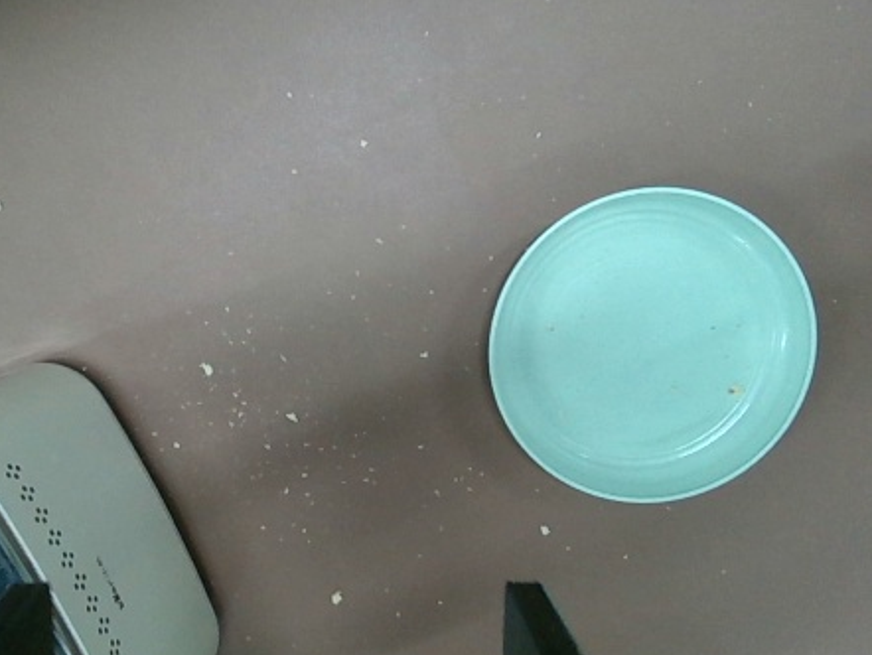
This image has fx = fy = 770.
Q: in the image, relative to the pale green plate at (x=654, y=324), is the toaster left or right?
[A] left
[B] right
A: A
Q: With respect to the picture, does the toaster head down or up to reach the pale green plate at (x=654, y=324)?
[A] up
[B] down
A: A
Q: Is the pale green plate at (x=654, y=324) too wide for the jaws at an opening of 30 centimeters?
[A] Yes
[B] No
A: B
